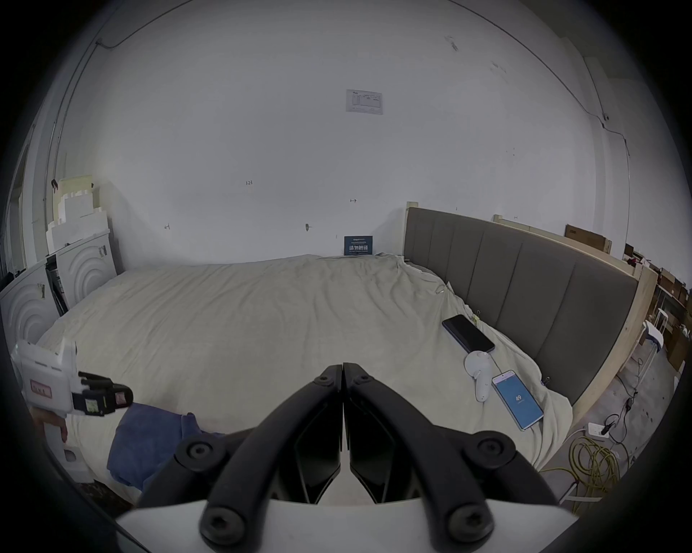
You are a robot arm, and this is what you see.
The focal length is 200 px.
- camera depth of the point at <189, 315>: 553mm
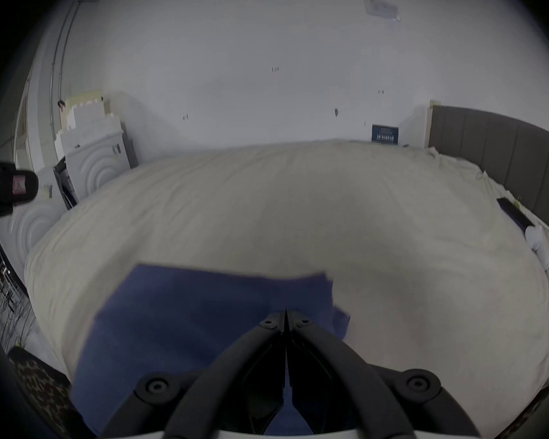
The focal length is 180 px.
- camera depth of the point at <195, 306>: 165mm
